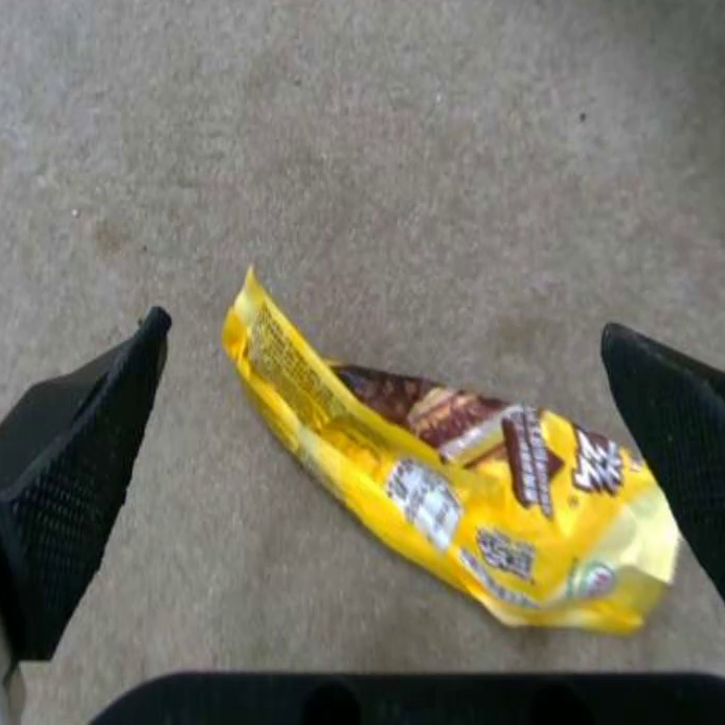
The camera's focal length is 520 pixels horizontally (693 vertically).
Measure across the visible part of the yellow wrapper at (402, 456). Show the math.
Actual span ≈ 18.4 cm
Edge pixels: (242, 380), (667, 584)
Span in the image = √((667 − 242)² + (584 − 380)²) = 471 px
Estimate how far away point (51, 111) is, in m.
0.301
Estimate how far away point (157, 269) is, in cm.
27.9
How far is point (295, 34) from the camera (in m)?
0.297
